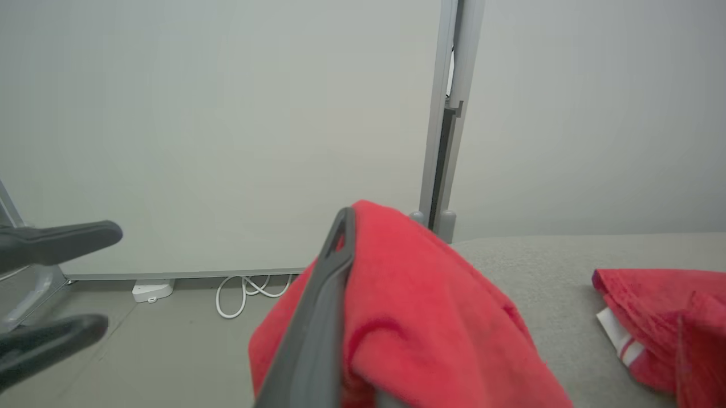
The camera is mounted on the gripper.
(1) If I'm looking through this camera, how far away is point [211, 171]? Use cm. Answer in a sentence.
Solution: The camera is 59.9 cm from point [211, 171].
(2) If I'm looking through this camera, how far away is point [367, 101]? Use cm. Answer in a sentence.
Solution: The camera is 55.5 cm from point [367, 101].
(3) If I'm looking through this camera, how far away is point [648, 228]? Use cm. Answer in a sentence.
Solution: The camera is 76.5 cm from point [648, 228].
